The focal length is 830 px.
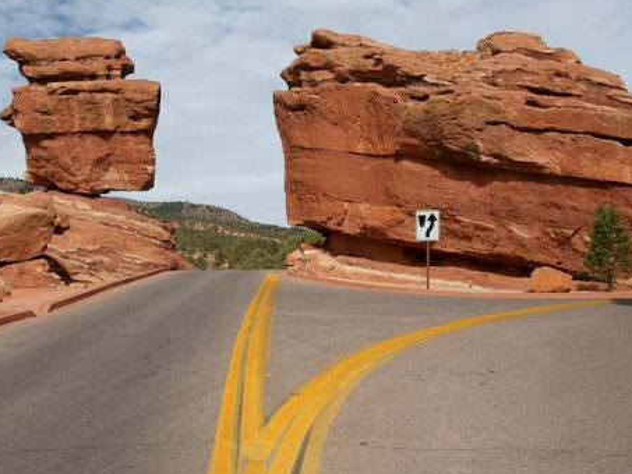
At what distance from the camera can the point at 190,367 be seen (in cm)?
991

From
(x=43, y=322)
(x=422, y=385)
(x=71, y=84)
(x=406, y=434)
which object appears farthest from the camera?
(x=71, y=84)

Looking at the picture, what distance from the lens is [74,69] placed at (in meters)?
43.3

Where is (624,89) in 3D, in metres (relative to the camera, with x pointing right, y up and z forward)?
(14.35, 6.90, 39.65)

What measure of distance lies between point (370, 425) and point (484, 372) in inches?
106

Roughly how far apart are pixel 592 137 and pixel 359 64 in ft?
36.2

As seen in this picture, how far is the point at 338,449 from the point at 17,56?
42.7 metres

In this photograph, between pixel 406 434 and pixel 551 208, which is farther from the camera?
pixel 551 208

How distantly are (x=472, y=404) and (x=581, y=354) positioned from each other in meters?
3.43

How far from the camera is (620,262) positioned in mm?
34600

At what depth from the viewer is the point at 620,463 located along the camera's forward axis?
5.62m

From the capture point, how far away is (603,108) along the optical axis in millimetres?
37891

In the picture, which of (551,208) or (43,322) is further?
(551,208)

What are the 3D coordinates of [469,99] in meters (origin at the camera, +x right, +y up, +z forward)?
(6.73, 6.08, 37.00)

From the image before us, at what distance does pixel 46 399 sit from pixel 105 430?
178cm

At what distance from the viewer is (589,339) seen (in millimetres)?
11870

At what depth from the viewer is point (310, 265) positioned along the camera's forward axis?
39.3m

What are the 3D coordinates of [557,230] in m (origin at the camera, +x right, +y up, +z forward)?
(10.47, 0.28, 36.81)

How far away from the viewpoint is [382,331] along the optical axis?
13063 millimetres

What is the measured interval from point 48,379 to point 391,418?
452 centimetres

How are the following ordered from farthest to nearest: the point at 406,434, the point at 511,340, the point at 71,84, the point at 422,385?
the point at 71,84 > the point at 511,340 > the point at 422,385 > the point at 406,434

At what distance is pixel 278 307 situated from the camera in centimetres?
1768

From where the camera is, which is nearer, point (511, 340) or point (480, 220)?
point (511, 340)
